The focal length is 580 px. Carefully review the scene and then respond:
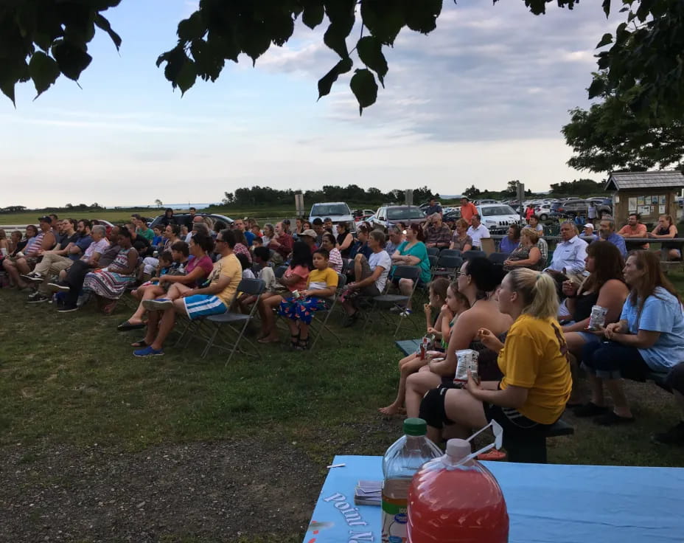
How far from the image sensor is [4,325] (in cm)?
901

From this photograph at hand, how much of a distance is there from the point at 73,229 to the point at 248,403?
9083mm

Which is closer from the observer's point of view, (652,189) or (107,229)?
(107,229)

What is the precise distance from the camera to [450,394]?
3256 millimetres

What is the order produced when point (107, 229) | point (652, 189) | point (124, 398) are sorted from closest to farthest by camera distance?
1. point (124, 398)
2. point (107, 229)
3. point (652, 189)

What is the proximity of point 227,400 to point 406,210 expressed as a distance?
15.8 m

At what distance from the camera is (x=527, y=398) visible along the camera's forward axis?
2996 mm

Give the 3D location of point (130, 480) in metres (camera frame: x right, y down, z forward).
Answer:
(-1.38, 1.37, 3.77)

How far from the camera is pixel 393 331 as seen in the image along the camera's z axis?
25.1ft

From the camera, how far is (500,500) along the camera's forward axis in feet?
4.52

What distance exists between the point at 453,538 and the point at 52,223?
46.5ft

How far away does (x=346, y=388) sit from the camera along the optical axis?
213 inches

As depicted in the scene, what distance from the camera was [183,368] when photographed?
6.31 m

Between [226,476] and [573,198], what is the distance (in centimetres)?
4926

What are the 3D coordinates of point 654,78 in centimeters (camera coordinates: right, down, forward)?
(193, -119, 356)

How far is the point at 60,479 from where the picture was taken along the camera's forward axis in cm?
382

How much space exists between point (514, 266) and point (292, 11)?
24.5 ft

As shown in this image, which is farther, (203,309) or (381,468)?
(203,309)

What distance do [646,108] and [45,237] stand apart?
11.6m

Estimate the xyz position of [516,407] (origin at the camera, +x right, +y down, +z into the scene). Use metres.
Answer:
(0.90, 0.70, 2.98)

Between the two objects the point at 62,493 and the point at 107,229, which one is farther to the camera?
the point at 107,229

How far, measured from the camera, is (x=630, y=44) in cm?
374

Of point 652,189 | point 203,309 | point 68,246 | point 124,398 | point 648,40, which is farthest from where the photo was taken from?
point 652,189
